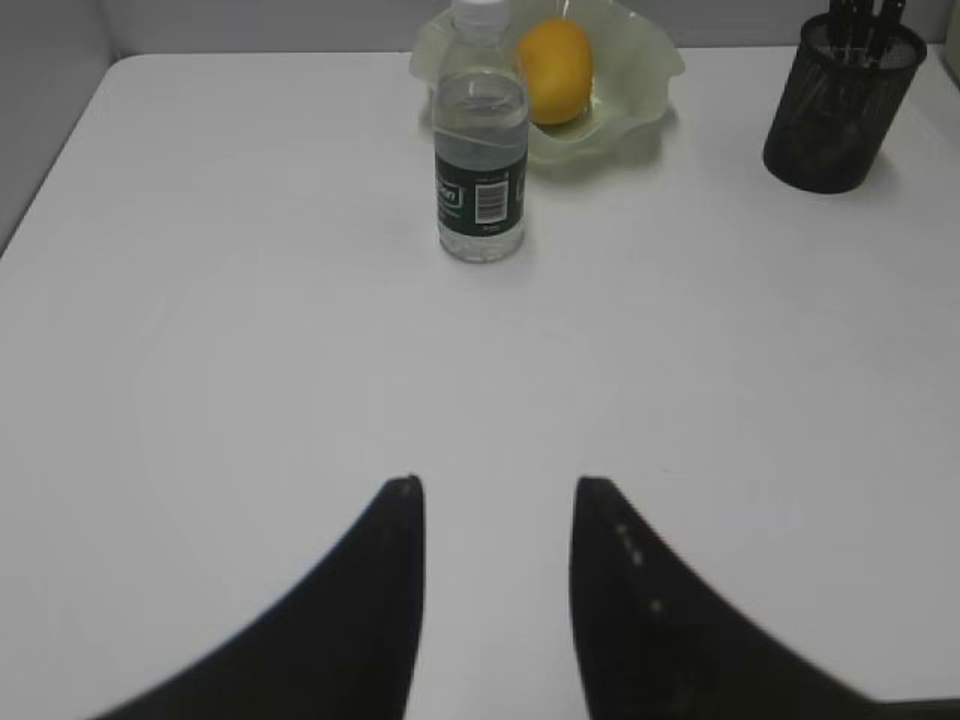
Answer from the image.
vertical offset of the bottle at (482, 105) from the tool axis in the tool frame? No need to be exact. up by 4 cm
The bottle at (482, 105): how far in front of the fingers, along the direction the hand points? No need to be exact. 34 cm
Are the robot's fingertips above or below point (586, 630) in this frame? above
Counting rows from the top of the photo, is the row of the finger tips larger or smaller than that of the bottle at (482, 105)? larger
